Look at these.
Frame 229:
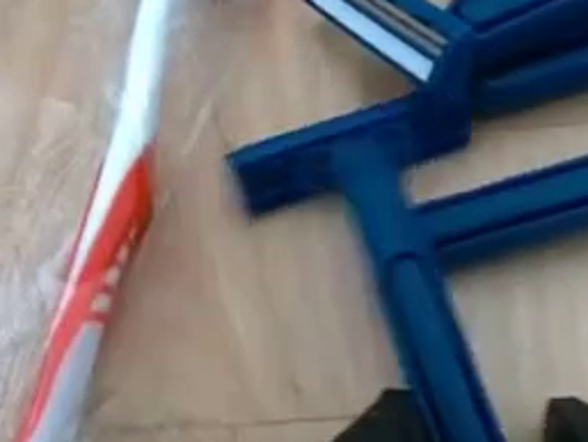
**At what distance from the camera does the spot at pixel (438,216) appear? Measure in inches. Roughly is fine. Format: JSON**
{"estimate_in": 4}

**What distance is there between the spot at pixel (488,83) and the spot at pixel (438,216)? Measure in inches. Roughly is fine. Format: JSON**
{"estimate_in": 1}

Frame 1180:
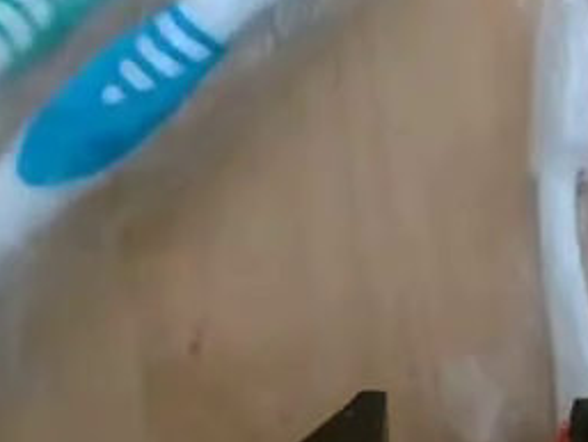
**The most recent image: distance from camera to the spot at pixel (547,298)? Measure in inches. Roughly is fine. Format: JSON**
{"estimate_in": 5}

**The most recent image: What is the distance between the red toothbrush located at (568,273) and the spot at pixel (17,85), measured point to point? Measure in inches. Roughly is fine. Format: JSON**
{"estimate_in": 4}

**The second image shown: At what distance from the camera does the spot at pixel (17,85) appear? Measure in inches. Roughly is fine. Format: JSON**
{"estimate_in": 5}

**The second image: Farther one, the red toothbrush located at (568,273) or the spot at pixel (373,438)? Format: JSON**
{"estimate": "red toothbrush located at (568,273)"}

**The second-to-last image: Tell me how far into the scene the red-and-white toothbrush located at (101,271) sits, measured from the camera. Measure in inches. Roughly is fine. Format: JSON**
{"estimate_in": 4}

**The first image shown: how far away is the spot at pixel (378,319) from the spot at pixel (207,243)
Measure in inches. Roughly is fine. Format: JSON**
{"estimate_in": 1}

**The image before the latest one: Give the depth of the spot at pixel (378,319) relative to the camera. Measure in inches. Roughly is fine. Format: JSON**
{"estimate_in": 4}

